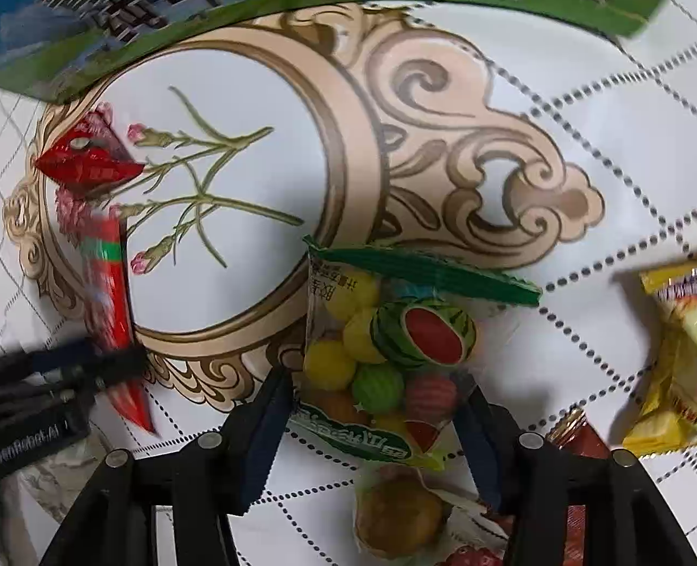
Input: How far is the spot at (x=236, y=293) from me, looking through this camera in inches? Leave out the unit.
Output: 4.7
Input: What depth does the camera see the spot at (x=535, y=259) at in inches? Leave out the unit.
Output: 3.6
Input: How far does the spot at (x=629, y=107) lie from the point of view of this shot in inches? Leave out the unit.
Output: 2.7
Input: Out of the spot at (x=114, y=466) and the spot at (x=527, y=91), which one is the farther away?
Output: spot at (x=527, y=91)
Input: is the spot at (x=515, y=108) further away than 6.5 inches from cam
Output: Nope
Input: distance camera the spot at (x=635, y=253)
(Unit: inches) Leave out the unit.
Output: 3.1
